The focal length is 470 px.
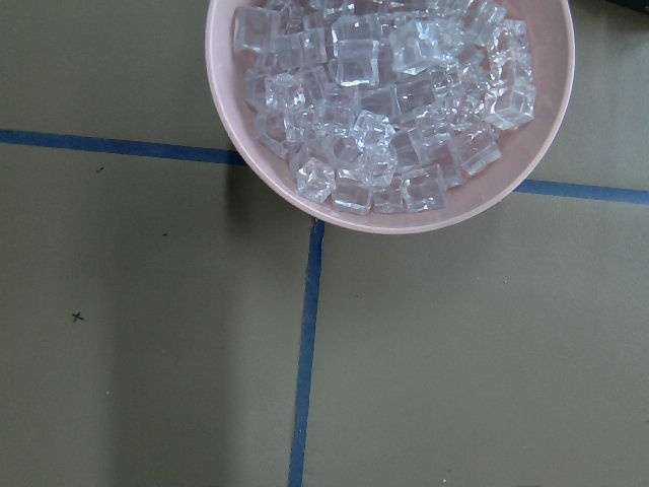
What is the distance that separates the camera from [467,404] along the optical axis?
354 millimetres

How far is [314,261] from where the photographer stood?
0.347 metres

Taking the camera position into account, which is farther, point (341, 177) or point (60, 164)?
point (60, 164)

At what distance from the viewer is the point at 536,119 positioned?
10.88 inches

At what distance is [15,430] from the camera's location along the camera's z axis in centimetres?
33.7

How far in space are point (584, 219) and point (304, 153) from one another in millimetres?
225

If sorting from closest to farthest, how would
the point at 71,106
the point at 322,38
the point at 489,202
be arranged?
the point at 489,202, the point at 322,38, the point at 71,106

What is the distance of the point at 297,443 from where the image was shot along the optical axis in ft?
1.139

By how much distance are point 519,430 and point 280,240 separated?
0.232 metres

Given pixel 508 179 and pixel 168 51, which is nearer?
pixel 508 179

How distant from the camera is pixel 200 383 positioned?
13.52 inches

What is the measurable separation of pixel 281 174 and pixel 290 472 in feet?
0.727

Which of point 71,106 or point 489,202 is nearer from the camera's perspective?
point 489,202

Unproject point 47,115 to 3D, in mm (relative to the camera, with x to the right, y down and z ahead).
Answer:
(-200, -91, 336)

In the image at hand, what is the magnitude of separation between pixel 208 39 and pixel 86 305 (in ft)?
0.689

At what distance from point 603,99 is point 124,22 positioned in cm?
36.2

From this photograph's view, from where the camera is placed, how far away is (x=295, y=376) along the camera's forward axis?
34.7 cm

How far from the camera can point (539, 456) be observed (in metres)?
0.357

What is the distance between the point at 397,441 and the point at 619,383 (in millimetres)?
178

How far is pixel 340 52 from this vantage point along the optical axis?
0.279 metres

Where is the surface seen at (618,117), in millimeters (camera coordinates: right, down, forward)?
(224, -96, 358)

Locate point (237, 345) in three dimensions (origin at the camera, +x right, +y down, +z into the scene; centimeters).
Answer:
(-6.5, 7.6, 34.4)

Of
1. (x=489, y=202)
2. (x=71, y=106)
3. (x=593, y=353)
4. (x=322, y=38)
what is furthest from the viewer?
(x=593, y=353)
